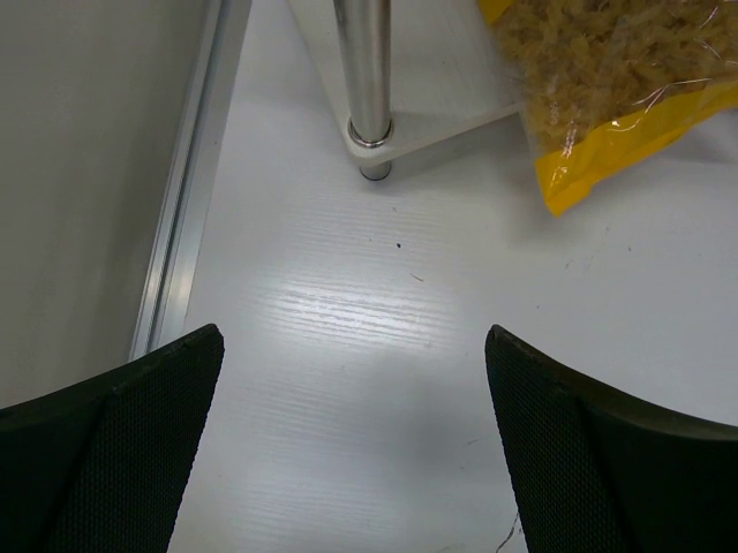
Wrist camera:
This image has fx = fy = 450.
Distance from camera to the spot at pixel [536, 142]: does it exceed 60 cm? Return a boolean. False
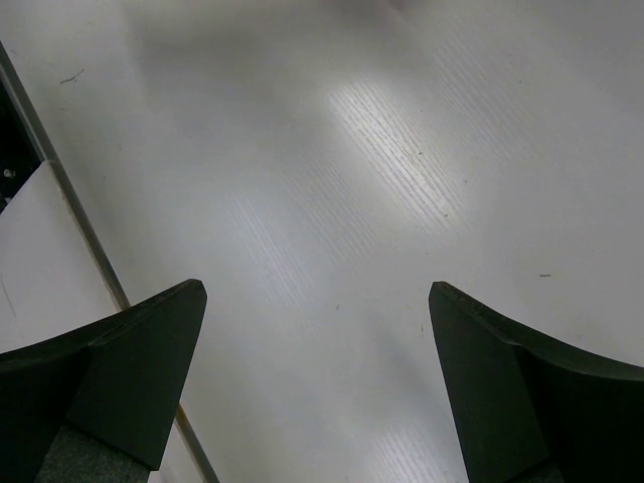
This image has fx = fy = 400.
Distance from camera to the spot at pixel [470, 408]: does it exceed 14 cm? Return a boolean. False
